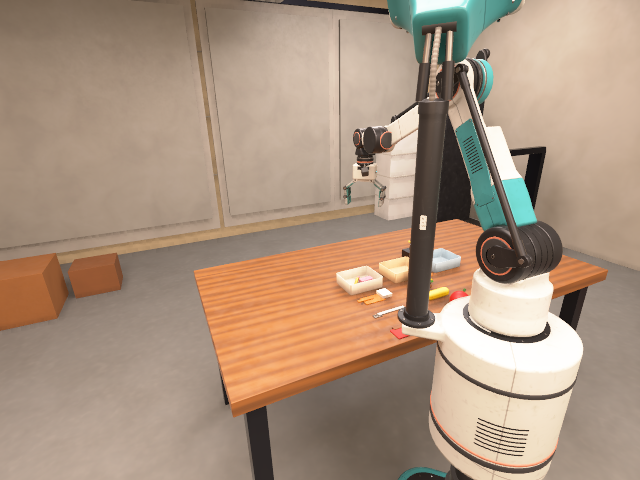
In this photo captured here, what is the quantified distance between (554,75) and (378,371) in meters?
3.61

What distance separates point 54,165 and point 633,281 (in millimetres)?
5495

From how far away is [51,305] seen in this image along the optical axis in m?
2.67

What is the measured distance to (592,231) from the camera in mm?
3520

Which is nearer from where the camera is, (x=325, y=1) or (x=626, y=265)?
(x=626, y=265)

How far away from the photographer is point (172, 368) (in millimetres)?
2151

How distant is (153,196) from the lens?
3.81 meters

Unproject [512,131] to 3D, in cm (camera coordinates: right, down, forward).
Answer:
(231.2, -130.3, 411.8)

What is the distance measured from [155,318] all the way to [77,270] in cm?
90.8

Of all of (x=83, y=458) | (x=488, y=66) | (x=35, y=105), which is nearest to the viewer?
(x=488, y=66)

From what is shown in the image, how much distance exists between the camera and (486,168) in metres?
0.75

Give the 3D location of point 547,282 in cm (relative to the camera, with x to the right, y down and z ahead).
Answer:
(49.3, 9.2, 74.3)

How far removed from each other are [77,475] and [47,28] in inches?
139.40

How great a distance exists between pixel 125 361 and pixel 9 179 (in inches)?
93.85

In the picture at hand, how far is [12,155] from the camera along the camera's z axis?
3196 mm

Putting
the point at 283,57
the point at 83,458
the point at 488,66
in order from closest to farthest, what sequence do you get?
the point at 488,66
the point at 83,458
the point at 283,57

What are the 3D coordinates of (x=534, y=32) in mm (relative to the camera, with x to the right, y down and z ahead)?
(2314, -2238, 3699)

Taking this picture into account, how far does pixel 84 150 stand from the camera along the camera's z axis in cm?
341.6

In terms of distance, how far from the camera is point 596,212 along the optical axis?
3458 mm

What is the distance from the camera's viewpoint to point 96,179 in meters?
3.54

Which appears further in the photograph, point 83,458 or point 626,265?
point 626,265

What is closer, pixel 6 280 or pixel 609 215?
pixel 6 280

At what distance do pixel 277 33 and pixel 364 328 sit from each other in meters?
3.77
